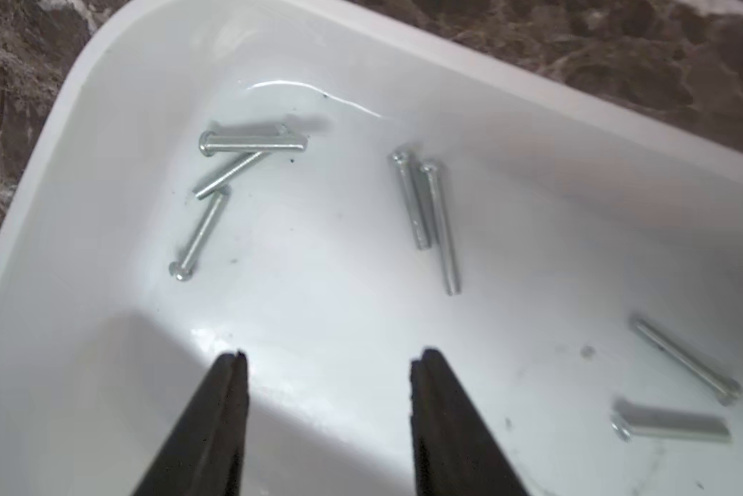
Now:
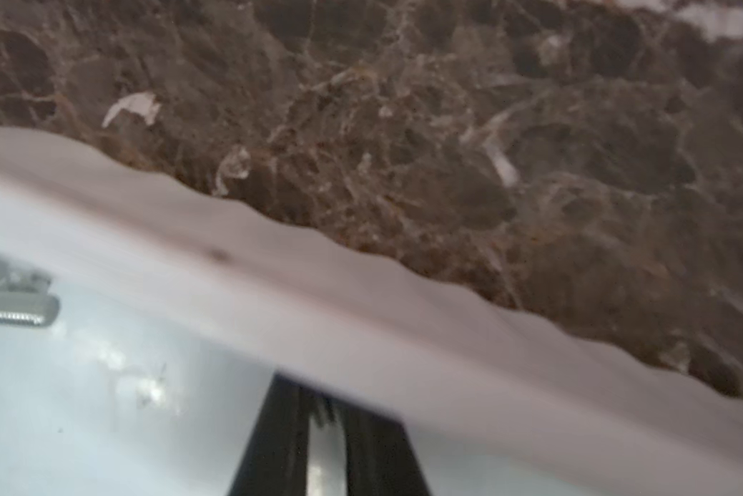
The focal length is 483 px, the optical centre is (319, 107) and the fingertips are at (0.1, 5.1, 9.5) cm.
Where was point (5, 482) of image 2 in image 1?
[260, 256]
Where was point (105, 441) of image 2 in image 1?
[319, 235]
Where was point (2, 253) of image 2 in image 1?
[276, 119]
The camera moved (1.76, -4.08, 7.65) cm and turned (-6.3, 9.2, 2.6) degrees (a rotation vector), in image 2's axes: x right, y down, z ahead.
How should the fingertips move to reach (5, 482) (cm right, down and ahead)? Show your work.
Match in image 1: (260, 256)
Lens distortion: small
With the camera's turn undone = (260, 256) rotated by (6.3, -9.2, -2.6) degrees = (188, 207)
Shift in y = 207 - 482 = -275 px
Pixels from centre = 207 - 107 = 100 px
Depth = (focal length · move down - pixels from centre · move ahead) / shift = (483 · (-4.08) - 100 · 7.65) / (-275) = (-1970.64 - 765) / (-275) = -2735.64 / (-275) = 9.9 cm
Right of the camera ≈ -6.5 cm
Down from the camera ≈ 7.2 cm
From the fingertips = (right, down, depth) - fingertips = (-6.5, 7.2, 9.9) - (0.1, 5.1, 9.5) = (-6.6, 2.1, 0.4) cm
Between the fingers? no
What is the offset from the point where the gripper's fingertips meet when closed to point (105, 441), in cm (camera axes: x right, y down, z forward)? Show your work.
Match in image 1: (319, 235)
Lens distortion: small
With the camera's turn undone = (319, 235) rotated by (6.3, -9.2, -2.6) degrees = (246, 182)
Shift in y = 182 - 441 = -259 px
Pixels from centre = 182 - 107 = 75 px
Depth = (focal length · move down - pixels from centre · move ahead) / shift = (483 · (-4.08) - 75 · 7.65) / (-259) = (-1970.64 - 573.75) / (-259) = -2544.39 / (-259) = 9.8 cm
Right of the camera ≈ -4.4 cm
Down from the camera ≈ 6.3 cm
From the fingertips = (right, down, depth) - fingertips = (-4.4, 6.3, 9.8) - (0.1, 5.1, 9.5) = (-4.5, 1.2, 0.3) cm
Between the fingers? maybe
